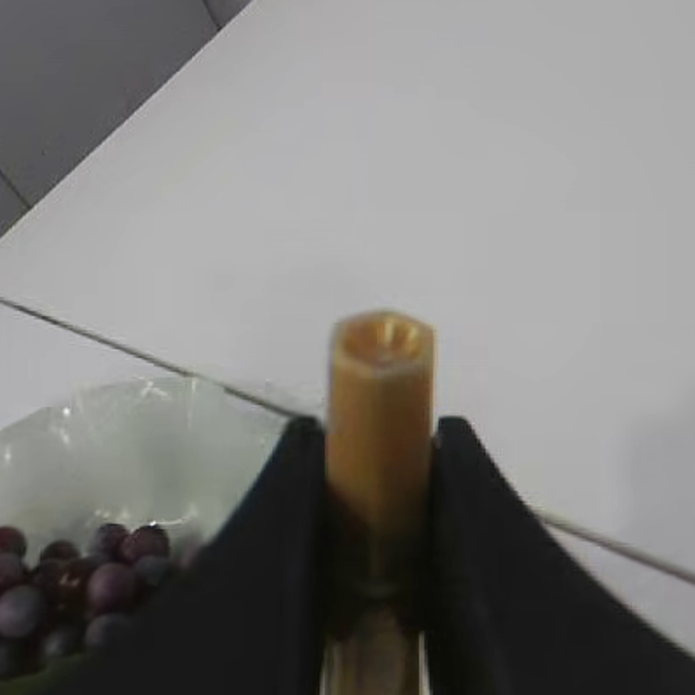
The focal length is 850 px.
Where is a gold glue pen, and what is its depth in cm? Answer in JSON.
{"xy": [381, 383], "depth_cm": 9.1}
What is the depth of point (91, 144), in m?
1.178
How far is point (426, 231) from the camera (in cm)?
52.0
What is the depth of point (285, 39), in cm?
77.6
